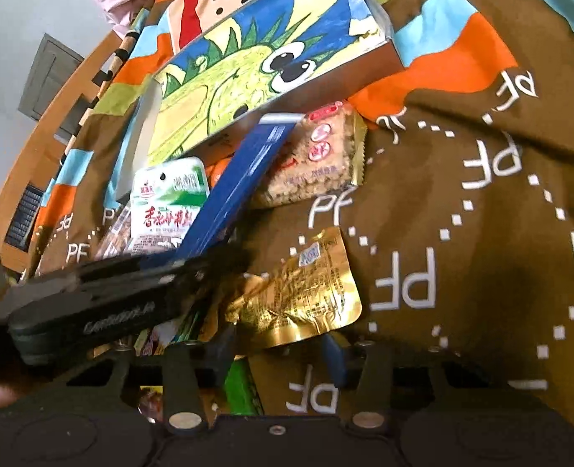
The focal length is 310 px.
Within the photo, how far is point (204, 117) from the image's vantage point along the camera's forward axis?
350mm

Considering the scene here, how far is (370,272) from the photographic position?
0.490ft

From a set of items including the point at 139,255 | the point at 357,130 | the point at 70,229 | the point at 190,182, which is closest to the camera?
the point at 357,130

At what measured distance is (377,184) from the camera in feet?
0.54

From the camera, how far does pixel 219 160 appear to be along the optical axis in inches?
11.16

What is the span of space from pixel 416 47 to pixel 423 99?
86 millimetres

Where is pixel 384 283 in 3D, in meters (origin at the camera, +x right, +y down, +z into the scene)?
(0.046, 0.023, 0.142)

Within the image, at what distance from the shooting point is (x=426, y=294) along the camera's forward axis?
125mm

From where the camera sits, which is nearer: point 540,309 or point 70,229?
point 540,309

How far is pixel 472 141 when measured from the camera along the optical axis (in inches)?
5.13

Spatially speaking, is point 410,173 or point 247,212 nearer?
point 410,173

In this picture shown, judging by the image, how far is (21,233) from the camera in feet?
4.98

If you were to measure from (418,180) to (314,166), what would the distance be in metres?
0.07

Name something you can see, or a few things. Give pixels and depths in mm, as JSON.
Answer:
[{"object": "brown blanket", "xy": [462, 226], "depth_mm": 123}]

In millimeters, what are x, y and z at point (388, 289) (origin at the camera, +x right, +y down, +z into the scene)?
(48, 25, 139)

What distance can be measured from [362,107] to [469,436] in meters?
0.20

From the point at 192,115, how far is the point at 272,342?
32.4 centimetres

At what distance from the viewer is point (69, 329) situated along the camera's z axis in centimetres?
10.0
